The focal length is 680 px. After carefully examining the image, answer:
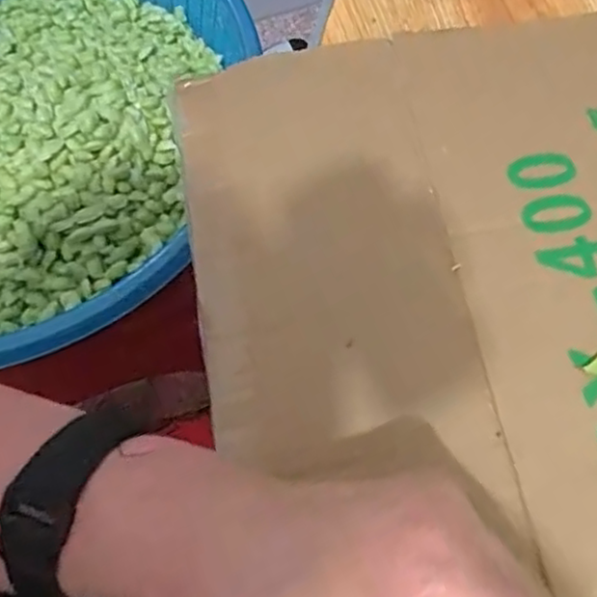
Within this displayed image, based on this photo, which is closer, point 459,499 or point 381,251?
point 459,499

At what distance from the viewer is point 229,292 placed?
0.308 metres

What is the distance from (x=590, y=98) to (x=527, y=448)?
0.183 meters

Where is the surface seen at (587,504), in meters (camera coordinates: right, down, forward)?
(0.117, 0.082, 0.276)

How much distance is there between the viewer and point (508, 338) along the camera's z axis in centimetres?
29.6

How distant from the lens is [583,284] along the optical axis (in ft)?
0.992

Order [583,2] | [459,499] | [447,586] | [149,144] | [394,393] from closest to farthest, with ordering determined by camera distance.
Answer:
[447,586] < [459,499] < [394,393] < [583,2] < [149,144]

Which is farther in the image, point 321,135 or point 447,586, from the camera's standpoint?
point 321,135

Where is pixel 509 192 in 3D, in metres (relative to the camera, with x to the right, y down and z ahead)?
(0.104, -0.052, 0.320)

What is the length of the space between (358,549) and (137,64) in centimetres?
46.2

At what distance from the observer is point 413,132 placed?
32.7 cm

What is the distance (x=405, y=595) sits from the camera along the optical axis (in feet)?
0.617

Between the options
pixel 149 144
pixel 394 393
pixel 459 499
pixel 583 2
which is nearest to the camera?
pixel 459 499

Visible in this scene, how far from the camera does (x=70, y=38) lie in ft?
1.897

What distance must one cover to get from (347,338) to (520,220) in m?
0.100

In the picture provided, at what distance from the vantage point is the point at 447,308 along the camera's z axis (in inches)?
11.92

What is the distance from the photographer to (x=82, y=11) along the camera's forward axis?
604 millimetres

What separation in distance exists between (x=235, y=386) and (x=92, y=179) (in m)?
0.253

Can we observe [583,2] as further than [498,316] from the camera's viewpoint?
Yes

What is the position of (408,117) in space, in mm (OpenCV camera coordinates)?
(56, -91, 328)

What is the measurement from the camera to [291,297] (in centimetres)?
30.4

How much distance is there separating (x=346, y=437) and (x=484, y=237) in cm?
11.0
